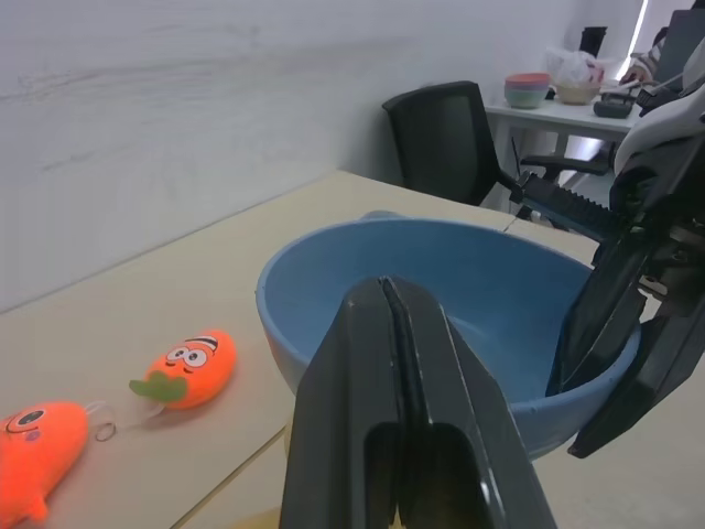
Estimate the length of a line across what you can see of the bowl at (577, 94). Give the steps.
Actual size ≈ 9.7 cm
Edge pixels: (556, 94), (597, 94)
Size in the image = 597 − 556 = 41 px
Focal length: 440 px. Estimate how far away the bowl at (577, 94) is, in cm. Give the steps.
Depth = focal length × actual size ÷ size in the image = 440 × 9.7 ÷ 41 = 104.1 cm
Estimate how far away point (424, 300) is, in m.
0.077
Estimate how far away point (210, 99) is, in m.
0.654
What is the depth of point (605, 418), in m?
0.130
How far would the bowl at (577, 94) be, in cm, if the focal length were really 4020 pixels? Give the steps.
Depth = focal length × actual size ÷ size in the image = 4020 × 9.7 ÷ 41 = 951.1 cm
